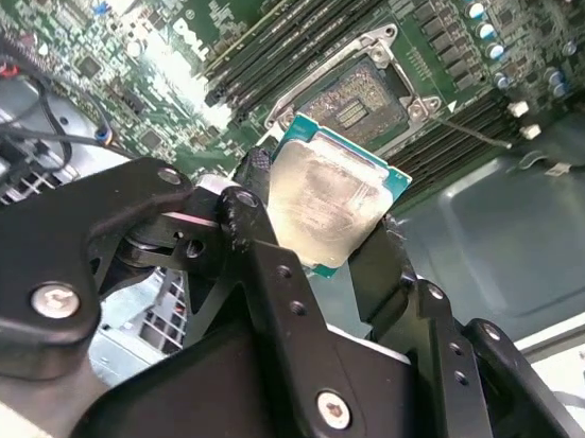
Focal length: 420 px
[request] How far does the cpu at (325, 205) lie from the point of view of this shot? Roughly is fine.
[reply] Roughly 0.14 m
[request] Please tell me whether point (118, 207) or point (583, 264) is farther from the camera.
[reply] Point (583, 264)
[request] Please tell me the depth of point (250, 19) as seen from the camera. Roughly is fine.
[reply] Roughly 0.25 m
